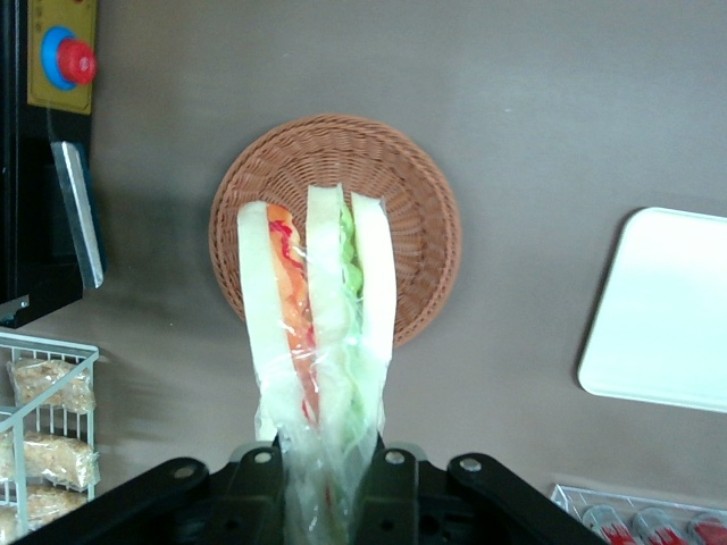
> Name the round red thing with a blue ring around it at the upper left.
A push button
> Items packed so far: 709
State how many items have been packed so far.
709 items
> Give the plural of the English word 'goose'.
Geese
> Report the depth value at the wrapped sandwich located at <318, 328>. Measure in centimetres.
12.7
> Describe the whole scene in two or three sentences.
A black gripper holds a sandwich in clear plastic above a round brown wicker basket on a grey surface. A white tray lies to the right, and cans with red on them sit in a clear container at the lower right. On the left are a black device with a red button and a white wire rack holding wrapped food.
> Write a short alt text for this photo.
A robot gripper holds a plastic-wrapped sandwich over a wicker basket.
